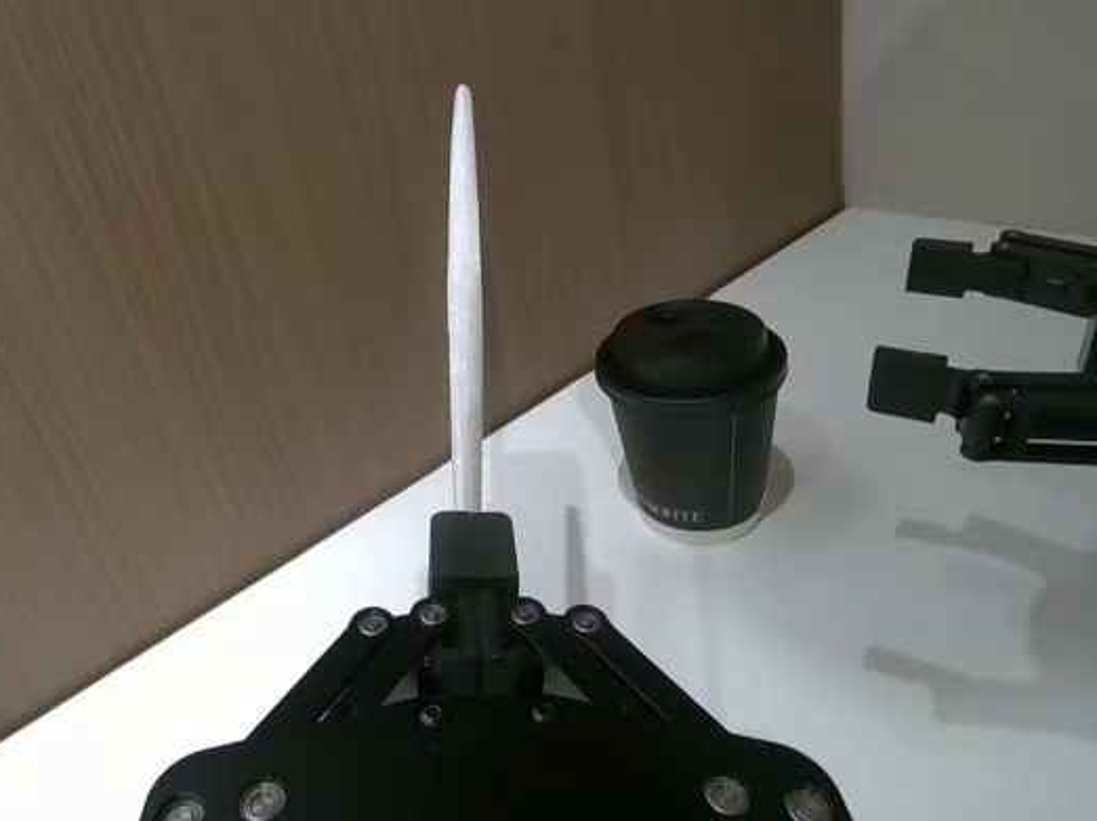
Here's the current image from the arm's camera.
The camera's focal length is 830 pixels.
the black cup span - 11.4 centimeters
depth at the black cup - 37.0 centimeters
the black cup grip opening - 7.5 centimeters
